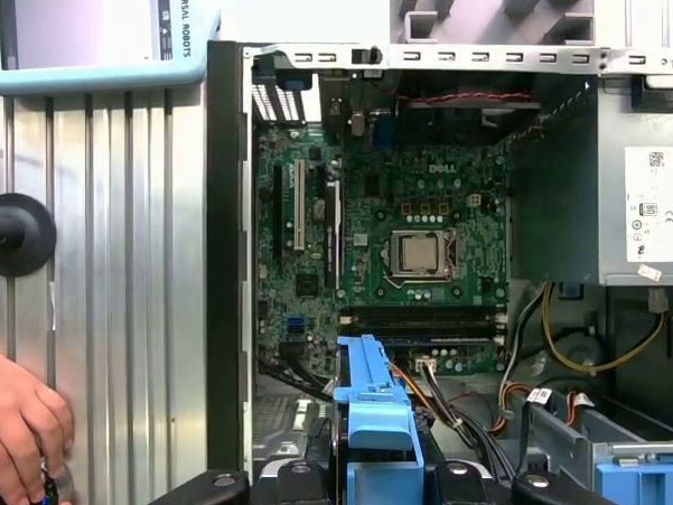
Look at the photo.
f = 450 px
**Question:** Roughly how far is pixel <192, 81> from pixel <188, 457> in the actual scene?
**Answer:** Somewhere around 14.5 inches.

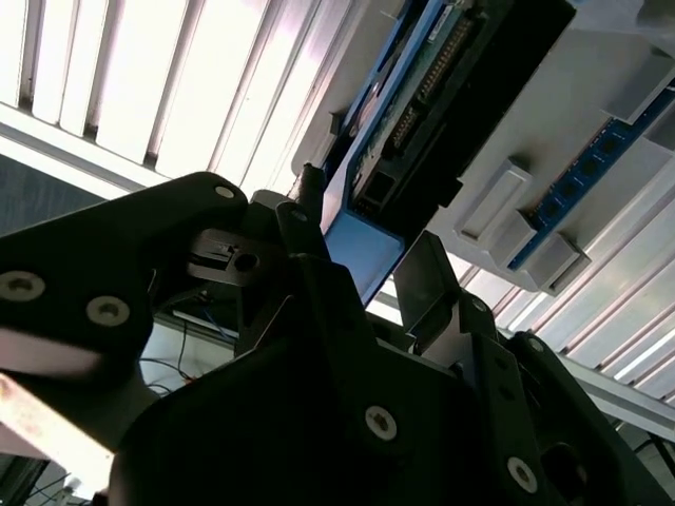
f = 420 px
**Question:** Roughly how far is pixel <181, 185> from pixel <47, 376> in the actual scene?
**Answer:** Somewhere around 2.1 inches.

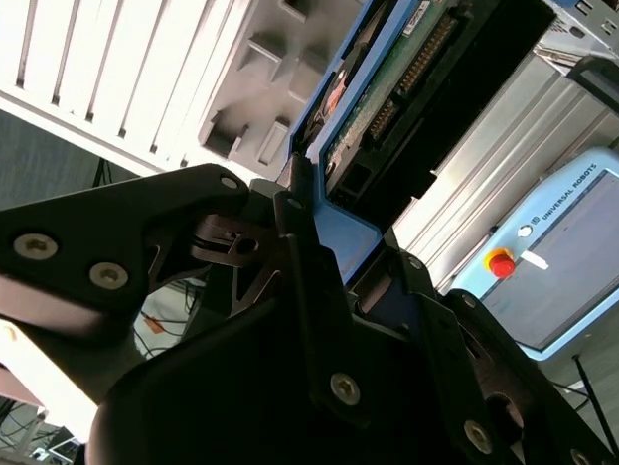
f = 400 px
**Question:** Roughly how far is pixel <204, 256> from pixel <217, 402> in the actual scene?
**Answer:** Somewhere around 2.0 inches.

